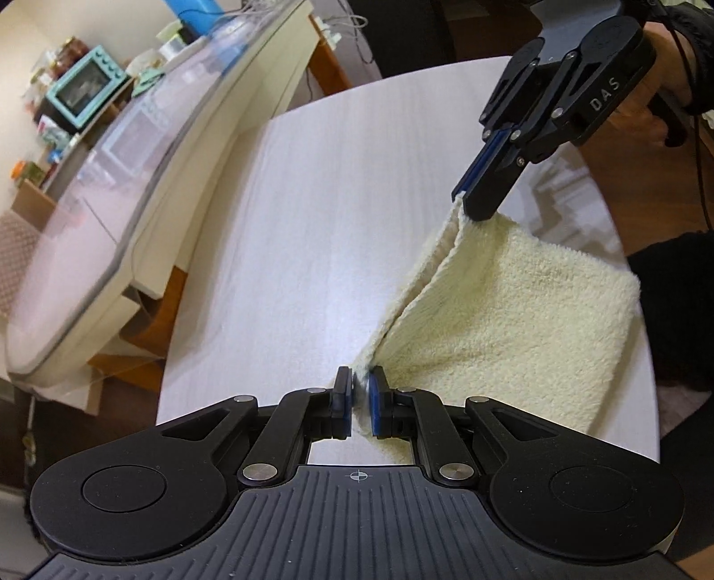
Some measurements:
Question: Give a pixel on a white table, and its distance along the optical axis in centimeters. Answer "None" if you can't see it.
Answer: (x=334, y=223), 27.7 centimetres

Question: Is the pale yellow towel located at (x=513, y=313) in front of the point at (x=223, y=199), as seen from the camera? Return a boolean. Answer "None" if you can't see it.
Answer: True

